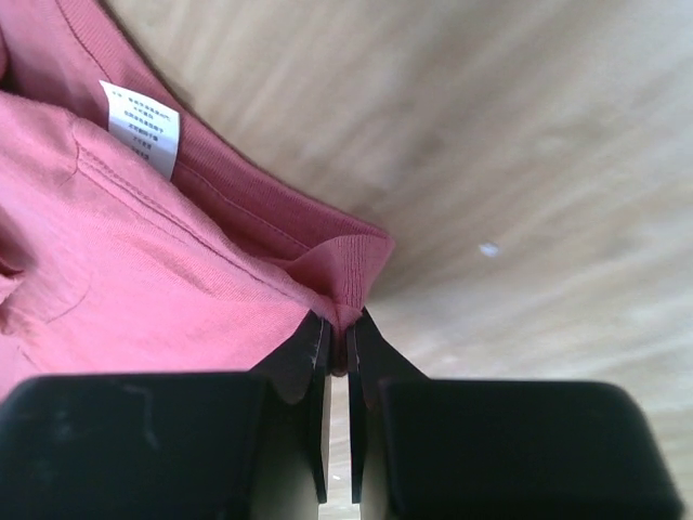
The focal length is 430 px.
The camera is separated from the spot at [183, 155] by fifteen centimetres.
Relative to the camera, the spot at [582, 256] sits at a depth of twelve centimetres.
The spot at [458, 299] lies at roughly fourteen centimetres from the camera.
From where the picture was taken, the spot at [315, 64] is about twelve centimetres away.
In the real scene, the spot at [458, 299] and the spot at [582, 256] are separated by four centimetres, point to point.
